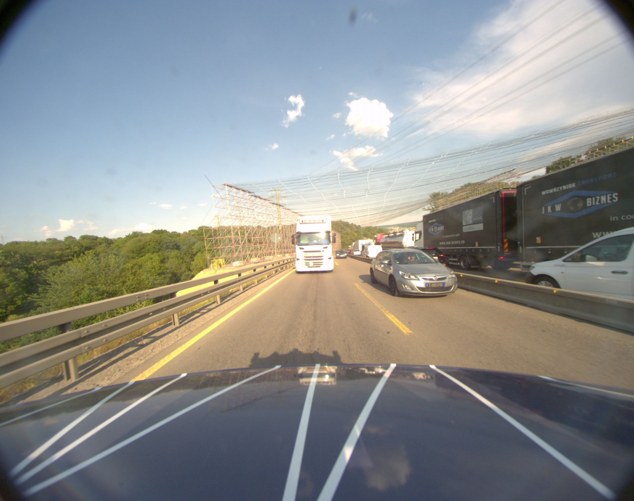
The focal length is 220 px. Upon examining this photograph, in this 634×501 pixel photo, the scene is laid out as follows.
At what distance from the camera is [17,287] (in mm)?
55780

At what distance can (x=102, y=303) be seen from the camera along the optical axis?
30632 mm

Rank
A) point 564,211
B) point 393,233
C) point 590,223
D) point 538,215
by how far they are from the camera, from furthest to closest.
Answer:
point 393,233 > point 538,215 > point 564,211 > point 590,223

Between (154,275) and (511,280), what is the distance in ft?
260

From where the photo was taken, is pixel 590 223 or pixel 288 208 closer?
pixel 590 223

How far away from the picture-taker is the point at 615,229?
20.6 feet

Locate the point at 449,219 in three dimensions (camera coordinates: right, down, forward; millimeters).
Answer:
(8320, -2139, 14155)

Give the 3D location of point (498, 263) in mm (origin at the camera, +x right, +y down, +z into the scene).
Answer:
(10002, 576, 12374)

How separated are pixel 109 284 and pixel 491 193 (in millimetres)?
44908

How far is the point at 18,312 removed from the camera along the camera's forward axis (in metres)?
56.6

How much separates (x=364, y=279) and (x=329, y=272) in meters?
4.75

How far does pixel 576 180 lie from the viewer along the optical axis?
7.16 metres

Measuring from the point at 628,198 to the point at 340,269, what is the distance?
43.6 ft

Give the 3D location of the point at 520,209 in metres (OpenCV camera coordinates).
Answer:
(8.36, -1.79, 9.21)

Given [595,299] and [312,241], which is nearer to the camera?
[595,299]

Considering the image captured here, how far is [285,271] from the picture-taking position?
1768 cm

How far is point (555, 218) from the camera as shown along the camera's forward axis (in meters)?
7.90

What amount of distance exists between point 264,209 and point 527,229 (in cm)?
5441

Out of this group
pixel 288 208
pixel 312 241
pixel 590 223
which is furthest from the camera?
pixel 288 208

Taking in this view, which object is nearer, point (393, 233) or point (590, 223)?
point (590, 223)

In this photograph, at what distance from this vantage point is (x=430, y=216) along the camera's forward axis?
1662 centimetres

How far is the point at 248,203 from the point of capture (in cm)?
5019

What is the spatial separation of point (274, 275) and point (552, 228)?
43.9ft
